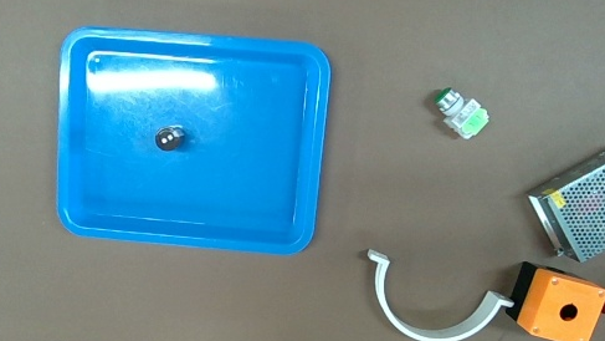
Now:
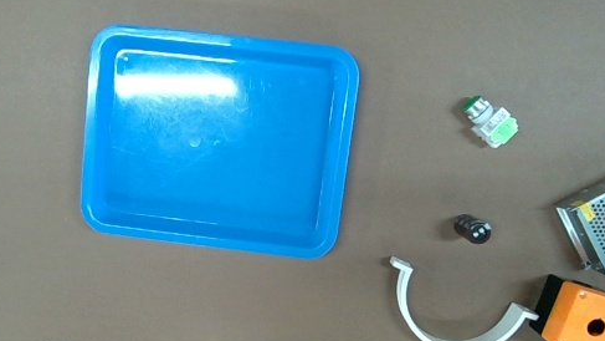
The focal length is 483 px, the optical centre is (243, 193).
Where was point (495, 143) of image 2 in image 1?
[466, 134]
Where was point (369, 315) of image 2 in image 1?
[349, 308]
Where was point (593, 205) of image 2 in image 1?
[563, 193]
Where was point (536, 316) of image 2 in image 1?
[511, 303]
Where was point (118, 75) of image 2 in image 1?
[90, 77]
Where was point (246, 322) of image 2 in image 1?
[227, 320]
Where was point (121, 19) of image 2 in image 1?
[90, 20]
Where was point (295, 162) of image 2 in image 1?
[270, 159]
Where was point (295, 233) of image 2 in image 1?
[272, 229]
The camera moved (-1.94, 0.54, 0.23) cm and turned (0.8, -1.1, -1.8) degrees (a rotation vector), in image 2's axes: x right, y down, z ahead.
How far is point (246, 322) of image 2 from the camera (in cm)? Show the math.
In image 1: (227, 320)
Lens distortion: small
With the camera's turn undone = (227, 320) rotated by (-0.8, 1.1, 1.8) degrees = (232, 327)
Shift in x = 232 - 246 = -14 px
Pixels from centre = 232 - 243 = -11 px
Depth = (focal length · move right - pixels from centre · move ahead) / shift = (483 · (-1.94) - (-11) · 0.23) / (-14) = (-937.02 - (-2.53)) / (-14) = -934.49 / (-14) = 66.7 cm
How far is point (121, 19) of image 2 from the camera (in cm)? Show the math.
In image 1: (90, 20)
Lens distortion: small
With the camera's turn undone = (90, 20) rotated by (-0.8, 1.1, 1.8) degrees = (106, 24)
Shift in x = 106 - 121 = -15 px
Pixels from centre = 106 - 243 = -137 px
Depth = (focal length · move right - pixels from centre · move ahead) / shift = (483 · (-1.94) - (-137) · 0.23) / (-15) = (-937.02 - (-31.51)) / (-15) = -905.51 / (-15) = 60.4 cm
